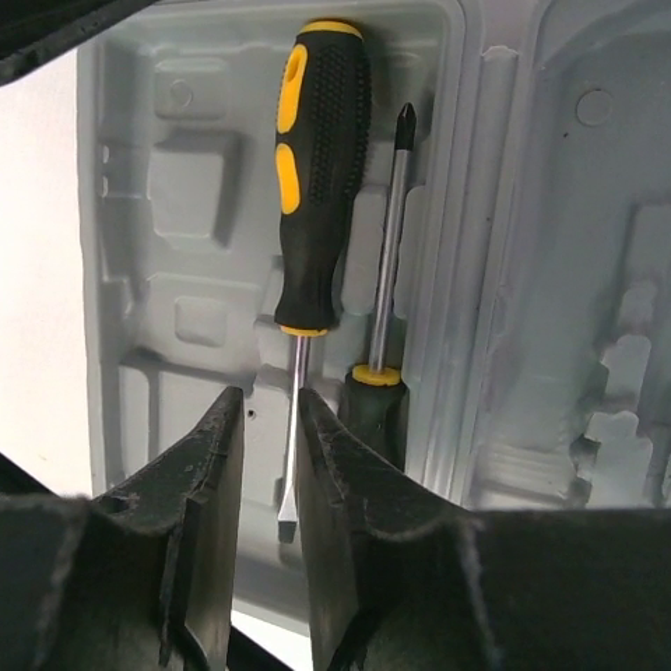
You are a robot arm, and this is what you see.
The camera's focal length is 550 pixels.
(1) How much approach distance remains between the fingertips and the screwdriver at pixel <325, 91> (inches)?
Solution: About 2.3 inches
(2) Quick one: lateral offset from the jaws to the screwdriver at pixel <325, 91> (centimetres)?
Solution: Right: 1.5 centimetres
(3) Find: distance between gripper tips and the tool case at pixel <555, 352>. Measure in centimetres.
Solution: About 8.2 centimetres
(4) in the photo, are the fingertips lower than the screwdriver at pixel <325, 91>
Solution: Yes
